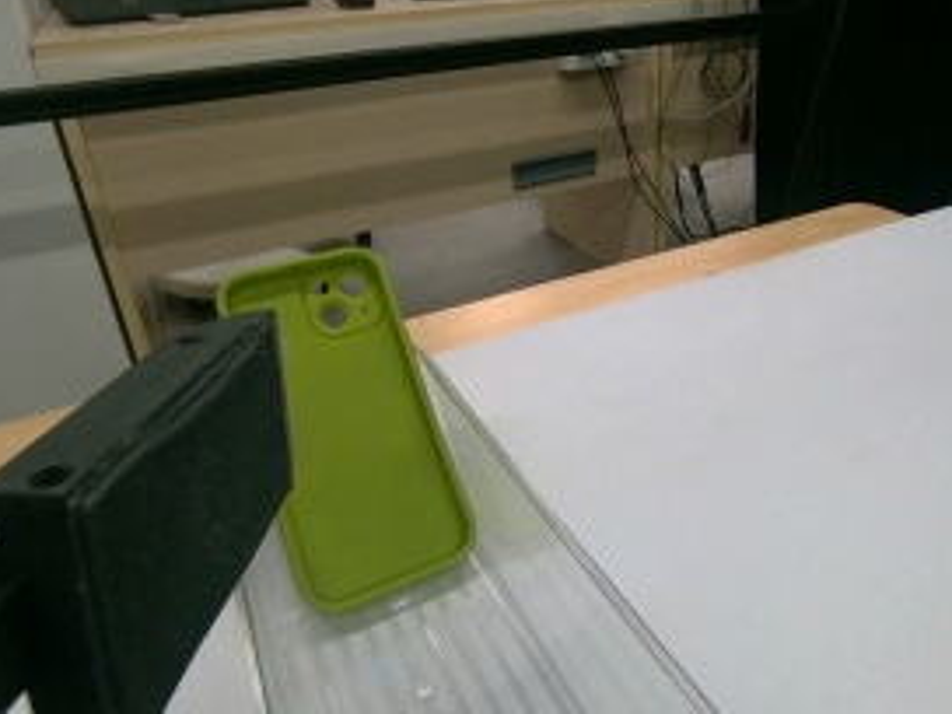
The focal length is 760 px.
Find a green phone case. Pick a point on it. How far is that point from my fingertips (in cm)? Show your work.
Where the fingertips would meet: at (619, 343), depth ~ 11.4 cm
Green phone case: at (358, 421), depth ~ 33.4 cm
Ahead = object depth - fingertip depth = 33.4 - 11.4 = 22.0 cm
Right of the fingertips ~ -9.6 cm
Down from the fingertips ~ 4.9 cm
Straight-line distance = sqrt(ahead**2 + right**2 + down**2) = sqrt(22.0**2 + (-9.6)**2 + 4.9**2) = 24.5 cm
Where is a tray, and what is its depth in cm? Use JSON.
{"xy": [512, 649], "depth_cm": 28.9}
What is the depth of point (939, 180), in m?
1.545
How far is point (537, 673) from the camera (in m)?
0.279
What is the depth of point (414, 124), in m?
1.540
